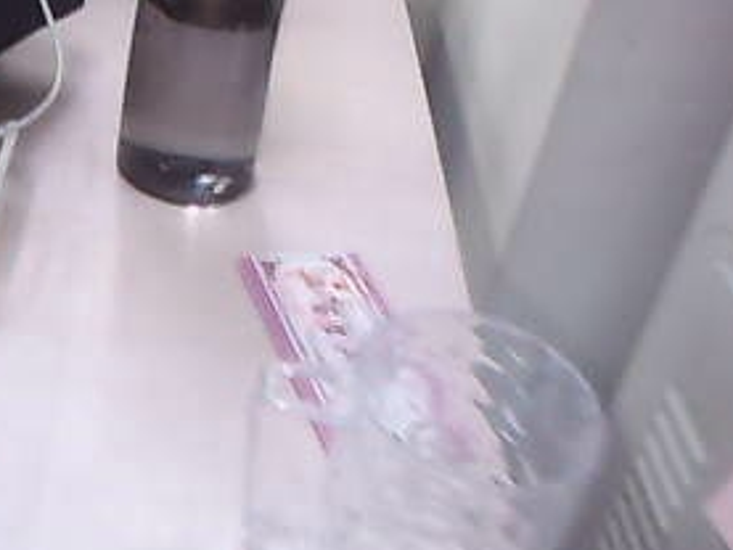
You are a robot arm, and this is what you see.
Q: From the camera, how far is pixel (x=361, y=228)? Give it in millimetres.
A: 600 millimeters
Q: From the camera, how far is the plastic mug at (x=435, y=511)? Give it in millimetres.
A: 347 millimeters
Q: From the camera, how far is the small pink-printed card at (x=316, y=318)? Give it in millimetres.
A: 531 millimeters
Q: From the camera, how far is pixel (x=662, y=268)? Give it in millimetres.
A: 640 millimeters
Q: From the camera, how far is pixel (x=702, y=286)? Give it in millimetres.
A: 574 millimeters
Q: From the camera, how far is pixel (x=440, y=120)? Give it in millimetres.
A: 827 millimeters
